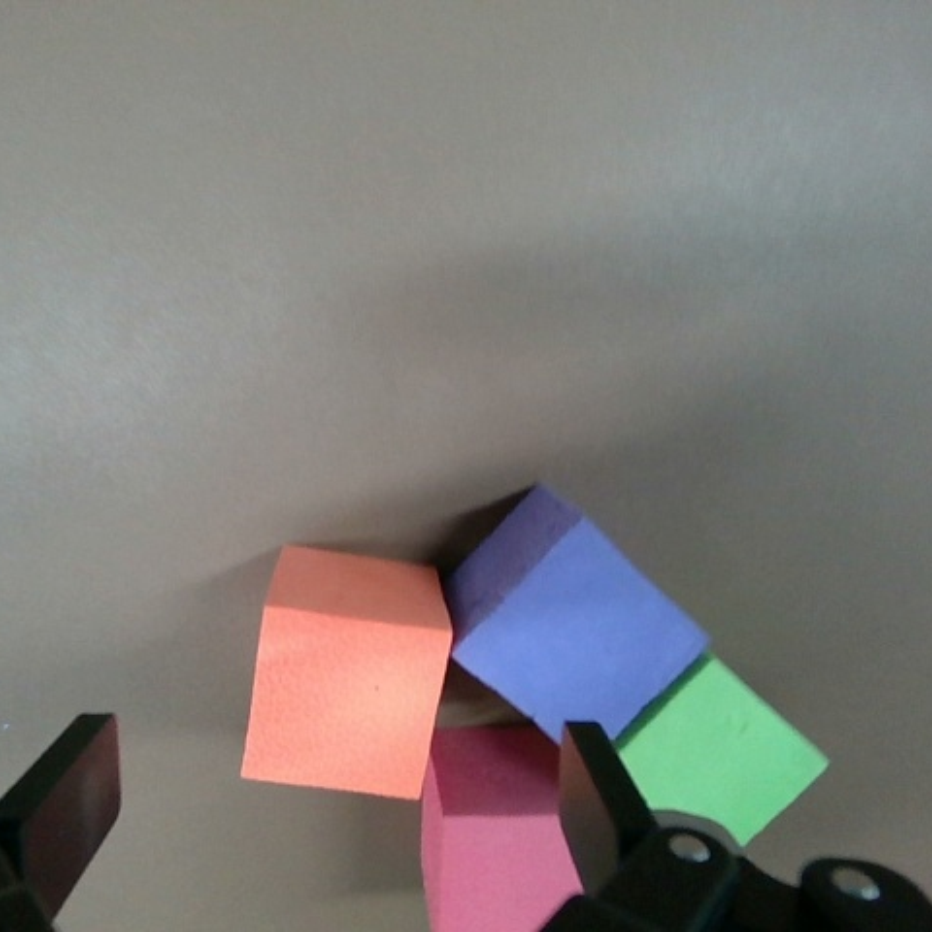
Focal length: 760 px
Give me a length estimate for the orange foam cube @ [346, 670]. Measure in inches.
=> I'd say 3.3in.
Set the gripper width for the orange foam cube @ [346, 670]: how wide is it? Measure in inches.
=> 2.3in or so.
